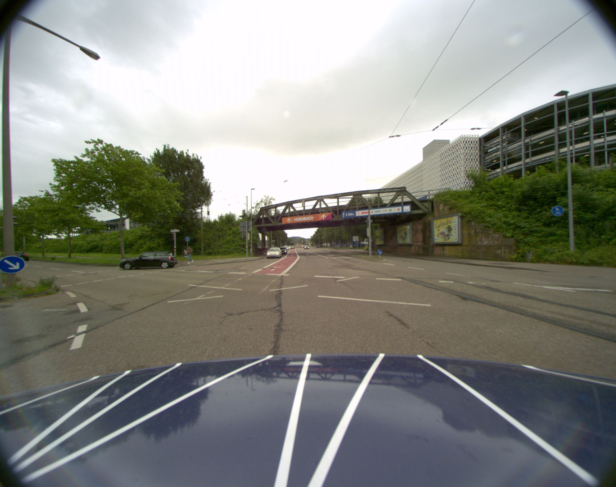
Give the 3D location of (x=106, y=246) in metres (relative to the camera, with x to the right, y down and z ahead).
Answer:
(-50.40, 0.08, 53.67)

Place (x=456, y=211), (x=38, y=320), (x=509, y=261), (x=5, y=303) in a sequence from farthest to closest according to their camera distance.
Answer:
(x=456, y=211) > (x=509, y=261) > (x=5, y=303) > (x=38, y=320)

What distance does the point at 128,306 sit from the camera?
655 centimetres

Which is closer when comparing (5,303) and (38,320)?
(38,320)

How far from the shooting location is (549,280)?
9.30 metres

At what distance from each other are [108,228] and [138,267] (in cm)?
2729

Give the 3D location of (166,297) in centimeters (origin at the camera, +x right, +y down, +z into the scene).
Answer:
(-506, 182, 768)

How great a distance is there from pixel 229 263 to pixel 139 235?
39307 millimetres

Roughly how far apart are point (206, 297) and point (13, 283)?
12007 millimetres

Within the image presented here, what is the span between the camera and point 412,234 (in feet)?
91.5

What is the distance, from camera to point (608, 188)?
49.2ft

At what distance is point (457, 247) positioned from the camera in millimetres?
20540

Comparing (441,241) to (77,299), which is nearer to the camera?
(77,299)

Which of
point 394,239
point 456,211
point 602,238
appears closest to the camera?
point 602,238

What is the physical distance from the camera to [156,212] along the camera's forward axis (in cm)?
2432

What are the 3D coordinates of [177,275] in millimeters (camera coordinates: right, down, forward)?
(-8624, 1899, 14158)

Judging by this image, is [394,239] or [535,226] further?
[394,239]

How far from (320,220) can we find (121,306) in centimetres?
2756

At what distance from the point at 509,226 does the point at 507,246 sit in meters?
1.86

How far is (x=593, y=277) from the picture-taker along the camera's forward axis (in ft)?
32.8

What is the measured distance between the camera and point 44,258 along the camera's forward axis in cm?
3521

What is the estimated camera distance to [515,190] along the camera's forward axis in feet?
63.3

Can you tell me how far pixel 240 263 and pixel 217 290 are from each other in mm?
13798
